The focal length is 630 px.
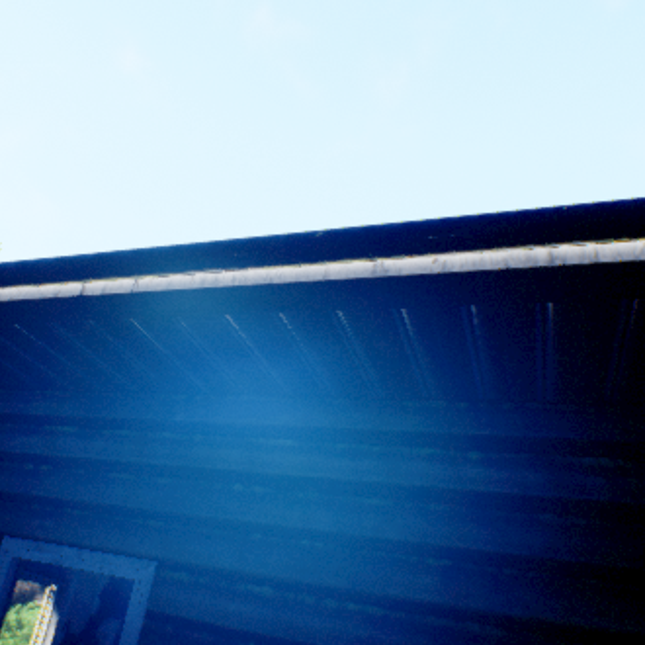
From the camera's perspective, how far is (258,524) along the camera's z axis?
2.99 meters

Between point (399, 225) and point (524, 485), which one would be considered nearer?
point (399, 225)

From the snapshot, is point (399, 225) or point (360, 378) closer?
point (399, 225)

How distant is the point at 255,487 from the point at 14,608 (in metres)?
29.8

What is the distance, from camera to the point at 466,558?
2.70 m

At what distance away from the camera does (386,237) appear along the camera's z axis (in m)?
1.99

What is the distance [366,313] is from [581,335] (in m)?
0.76

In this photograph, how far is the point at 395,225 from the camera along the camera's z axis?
6.44 feet

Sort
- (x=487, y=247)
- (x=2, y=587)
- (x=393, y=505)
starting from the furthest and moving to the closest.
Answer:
(x=2, y=587) → (x=393, y=505) → (x=487, y=247)

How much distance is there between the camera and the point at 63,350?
3.21 m

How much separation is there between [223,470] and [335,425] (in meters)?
0.62

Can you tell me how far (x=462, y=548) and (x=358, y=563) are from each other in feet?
1.44

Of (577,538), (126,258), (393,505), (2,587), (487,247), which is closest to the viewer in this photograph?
(487,247)

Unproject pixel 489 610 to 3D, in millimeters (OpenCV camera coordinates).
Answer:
(639, 1138, 2578)

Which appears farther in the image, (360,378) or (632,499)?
(360,378)

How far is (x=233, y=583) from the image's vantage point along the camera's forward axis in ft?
9.43

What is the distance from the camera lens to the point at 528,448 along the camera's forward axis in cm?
286

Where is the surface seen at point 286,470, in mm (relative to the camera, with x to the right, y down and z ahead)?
(-188, 735, 3095)

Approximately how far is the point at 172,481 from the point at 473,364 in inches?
64.3

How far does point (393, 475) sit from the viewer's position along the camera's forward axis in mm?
2946

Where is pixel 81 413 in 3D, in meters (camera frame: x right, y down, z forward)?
(-1.47, 0.56, 3.62)

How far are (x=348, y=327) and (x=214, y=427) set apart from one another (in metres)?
1.15

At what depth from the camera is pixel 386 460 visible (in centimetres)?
299
